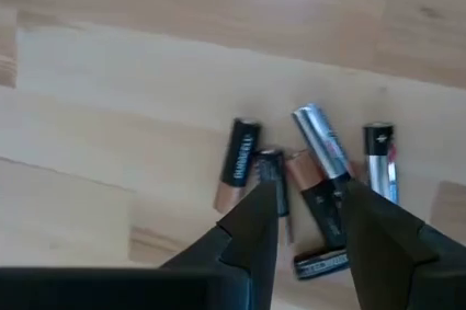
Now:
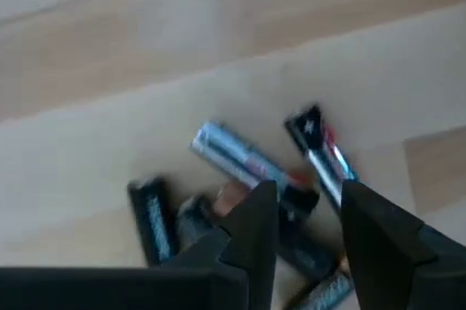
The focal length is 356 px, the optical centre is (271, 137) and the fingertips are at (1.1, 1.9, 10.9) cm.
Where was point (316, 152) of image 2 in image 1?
[376, 158]
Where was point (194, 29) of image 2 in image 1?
[330, 32]
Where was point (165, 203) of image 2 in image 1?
[254, 143]
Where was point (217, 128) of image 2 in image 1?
[315, 110]
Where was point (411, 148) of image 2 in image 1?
[445, 188]
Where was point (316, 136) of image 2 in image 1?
[383, 147]
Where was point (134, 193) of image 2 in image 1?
[238, 125]
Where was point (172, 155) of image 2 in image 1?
[272, 112]
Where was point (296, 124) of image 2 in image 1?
[373, 132]
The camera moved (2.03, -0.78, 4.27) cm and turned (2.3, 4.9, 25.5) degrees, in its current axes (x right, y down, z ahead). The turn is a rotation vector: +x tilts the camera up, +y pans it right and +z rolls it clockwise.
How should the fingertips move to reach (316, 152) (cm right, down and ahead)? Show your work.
Match in image 1: (376, 158)
Lens distortion: small
Corrected for the turn = (376, 158) rotated by (-2.3, -4.9, -25.5) degrees = (347, 132)
Parallax in x = 347 - 316 = 31 px
Pixels from centre = 347 - 271 = 76 px
Depth = (focal length · move right - pixels from centre · move ahead) / parallax = (356 · 2.03 - 76 · 4.27) / 31 = (722.68 - 324.52) / 31 = 398.16 / 31 = 12.8 cm
Right of the camera = (x - centre x) · depth / focal length = (316 - 271) · 12.8 / 356 = 1.6 cm
Down from the camera = (y - centre y) · depth / focal length = (152 - 137) · 12.8 / 356 = 0.5 cm
From the fingertips = (right, down, depth) - fingertips = (1.6, 0.5, 12.8) - (1.1, 1.9, 10.9) = (0.5, -1.4, 1.9) cm
Between the fingers? no
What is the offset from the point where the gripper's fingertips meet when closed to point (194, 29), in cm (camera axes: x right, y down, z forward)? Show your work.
Match in image 1: (330, 32)
Lens distortion: small
Corrected for the turn = (330, 32) rotated by (-2.3, -4.9, -25.5) degrees = (253, 39)
Parallax in x = 253 - 194 = 59 px
Pixels from centre = 253 - 271 = -18 px
Depth = (focal length · move right - pixels from centre · move ahead) / parallax = (356 · 2.03 - (-18) · 4.27) / 59 = (722.68 - (-76.86)) / 59 = 799.54 / 59 = 13.6 cm
Right of the camera = (x - centre x) · depth / focal length = (194 - 271) · 13.6 / 356 = -2.9 cm
Down from the camera = (y - centre y) · depth / focal length = (29 - 137) · 13.6 / 356 = -4.1 cm
From the fingertips = (right, down, depth) - fingertips = (-2.9, -4.1, 13.6) - (1.1, 1.9, 10.9) = (-4.0, -6.0, 2.7) cm
Between the fingers? no
